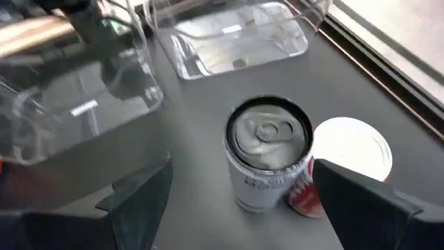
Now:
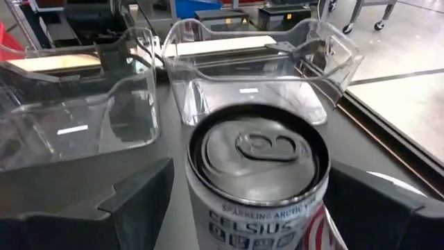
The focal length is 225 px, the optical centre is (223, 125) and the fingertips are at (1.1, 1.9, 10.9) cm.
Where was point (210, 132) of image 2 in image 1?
[236, 124]
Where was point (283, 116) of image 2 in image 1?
[281, 102]
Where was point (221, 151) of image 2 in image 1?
[247, 140]
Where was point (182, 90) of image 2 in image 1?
[169, 44]
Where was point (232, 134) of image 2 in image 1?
[251, 126]
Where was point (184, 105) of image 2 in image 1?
[175, 59]
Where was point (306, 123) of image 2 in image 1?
[297, 107]
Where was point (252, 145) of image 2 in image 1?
[265, 134]
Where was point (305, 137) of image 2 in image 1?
[297, 118]
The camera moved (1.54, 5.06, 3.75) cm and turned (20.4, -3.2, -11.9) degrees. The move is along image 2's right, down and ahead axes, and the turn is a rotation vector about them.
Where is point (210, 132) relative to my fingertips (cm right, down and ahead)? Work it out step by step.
In image 1: (236, 124)
Lens distortion: small
Corrected for the turn = (236, 124) rotated by (-20.4, 3.2, 11.9) degrees = (241, 212)
Parallax in y = 212 − 132 = 80 px
Pixels from centre = 212 − 125 = 87 px
Depth = (focal length × move down − pixels from centre × move ahead) / parallax = (225 × 5.06 − 87 × 3.75) / 80 = (1138.5 − 326.25) / 80 = 812.25 / 80 = 10.2 cm
Right of the camera = (x − centre x) × depth / focal length = (210 − 223) × 10.2 / 225 = -0.6 cm
Down from the camera = (y − centre y) × depth / focal length = (132 − 125) × 10.2 / 225 = 0.3 cm
From the fingertips = (right, down, depth) − fingertips = (-0.6, 0.3, 10.2) − (1.1, 1.9, 10.9) = (-1.7, -1.6, -0.7) cm
Between the fingers? maybe
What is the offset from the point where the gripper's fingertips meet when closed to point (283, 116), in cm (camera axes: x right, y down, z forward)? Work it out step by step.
In image 1: (281, 102)
Lens distortion: small
Corrected for the turn = (281, 102) rotated by (-20.4, 3.2, 11.9) degrees = (292, 198)
Parallax in y = 198 − 116 = 82 px
Pixels from centre = 198 − 125 = 73 px
Depth = (focal length × move down − pixels from centre × move ahead) / parallax = (225 × 5.06 − 73 × 3.75) / 82 = (1138.5 − 273.75) / 82 = 864.75 / 82 = 10.5 cm
Right of the camera = (x − centre x) × depth / focal length = (283 − 223) × 10.5 / 225 = 2.8 cm
Down from the camera = (y − centre y) × depth / focal length = (116 − 125) × 10.5 / 225 = -0.4 cm
From the fingertips = (right, down, depth) − fingertips = (2.8, -0.4, 10.5) − (1.1, 1.9, 10.9) = (1.7, -2.3, -0.4) cm
Between the fingers? no
